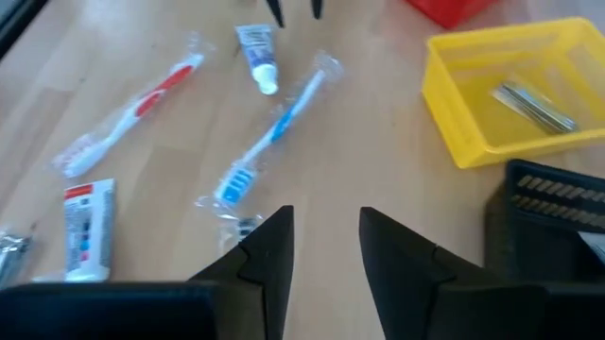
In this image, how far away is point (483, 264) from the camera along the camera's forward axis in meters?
0.23

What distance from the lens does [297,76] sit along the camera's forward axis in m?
0.31

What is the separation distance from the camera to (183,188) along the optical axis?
0.25 meters

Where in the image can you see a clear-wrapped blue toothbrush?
(269, 142)

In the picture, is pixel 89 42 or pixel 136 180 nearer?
pixel 136 180

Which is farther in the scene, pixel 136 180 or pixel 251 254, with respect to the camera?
pixel 136 180

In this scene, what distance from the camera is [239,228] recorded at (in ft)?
0.78

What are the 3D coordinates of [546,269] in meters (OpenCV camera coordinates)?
(0.186, 0.076, 0.229)

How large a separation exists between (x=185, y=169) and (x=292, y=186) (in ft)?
0.30

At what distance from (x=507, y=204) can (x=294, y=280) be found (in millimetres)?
155

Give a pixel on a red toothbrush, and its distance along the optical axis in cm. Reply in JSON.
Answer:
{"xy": [132, 108], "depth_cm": 27.3}

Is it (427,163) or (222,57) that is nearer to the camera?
(427,163)

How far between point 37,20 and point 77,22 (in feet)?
0.14

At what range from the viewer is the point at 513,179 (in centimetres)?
20.8

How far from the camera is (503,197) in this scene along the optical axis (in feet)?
0.69

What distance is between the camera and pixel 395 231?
83 mm

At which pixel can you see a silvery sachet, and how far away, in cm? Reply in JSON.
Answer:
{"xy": [534, 104], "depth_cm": 29.3}

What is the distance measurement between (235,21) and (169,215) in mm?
227

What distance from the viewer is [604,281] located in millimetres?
227

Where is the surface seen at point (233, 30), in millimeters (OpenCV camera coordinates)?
(-73, -152, 334)
